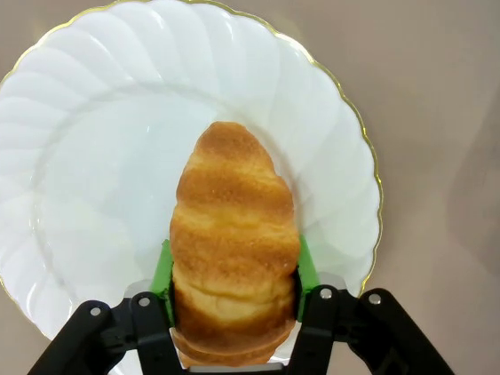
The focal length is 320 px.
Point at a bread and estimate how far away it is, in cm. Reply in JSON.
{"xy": [234, 232], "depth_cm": 11.0}
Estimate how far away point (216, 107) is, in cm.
14.1
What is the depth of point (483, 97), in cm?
13.5
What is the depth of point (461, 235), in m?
0.155
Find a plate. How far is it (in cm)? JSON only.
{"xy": [67, 171], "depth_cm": 15.7}
